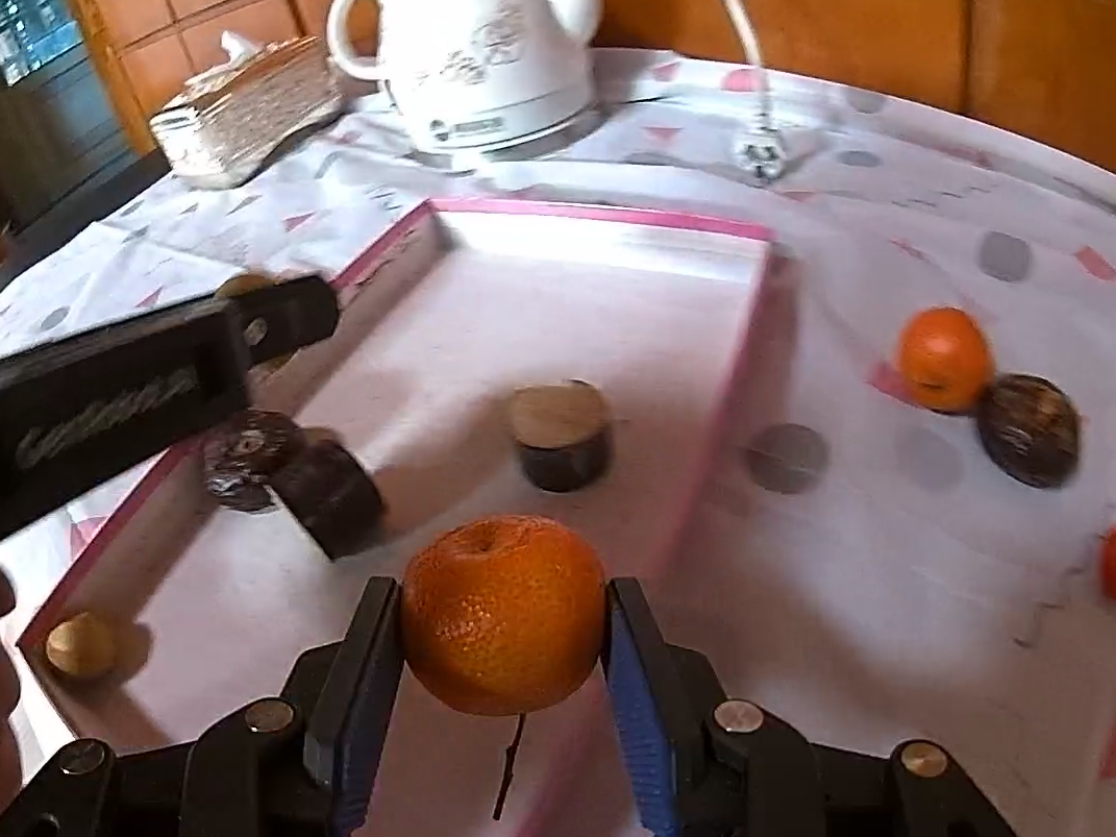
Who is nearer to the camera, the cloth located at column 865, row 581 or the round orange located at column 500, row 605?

For the cloth located at column 865, row 581 versus the round orange located at column 500, row 605, closer to the camera is the round orange.

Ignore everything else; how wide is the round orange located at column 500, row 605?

Edge to edge, the round orange located at column 500, row 605 spans 1.4 inches.

